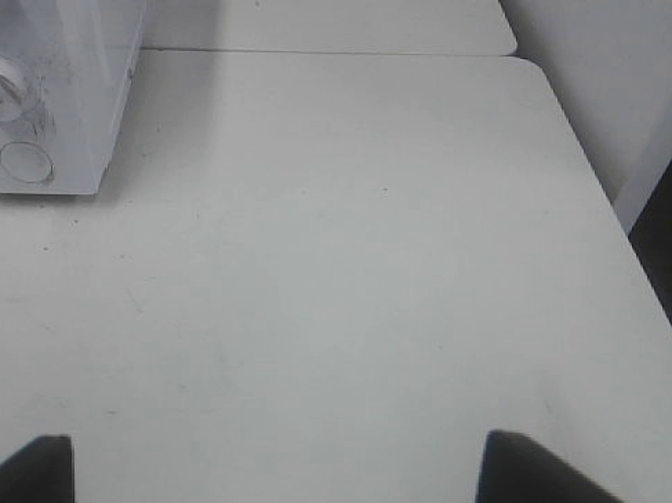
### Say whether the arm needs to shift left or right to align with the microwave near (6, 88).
left

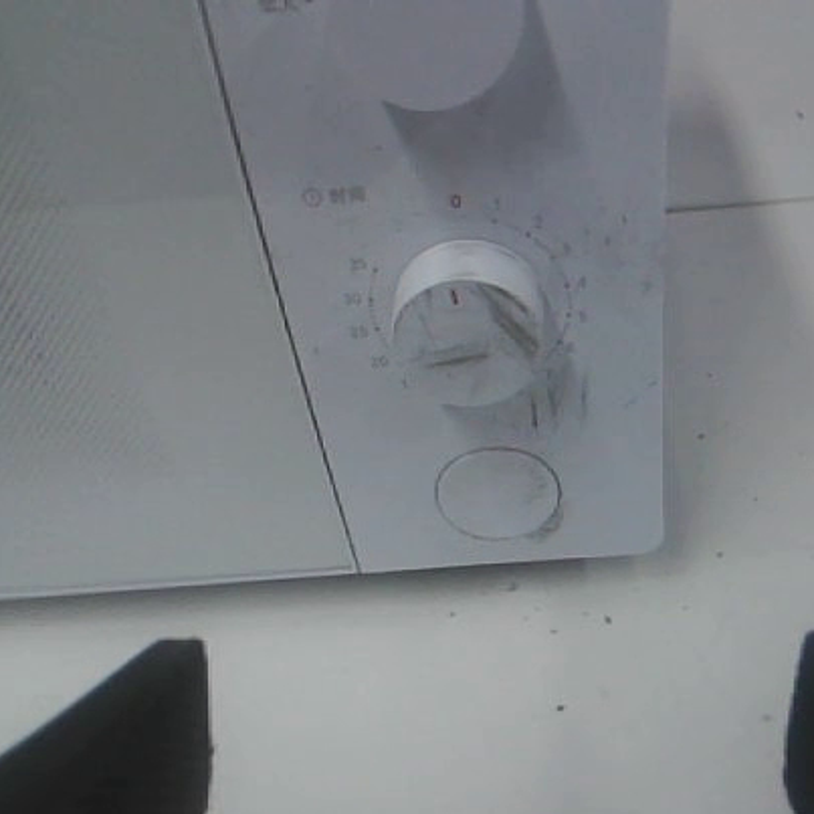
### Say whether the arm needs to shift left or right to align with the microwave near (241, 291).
left

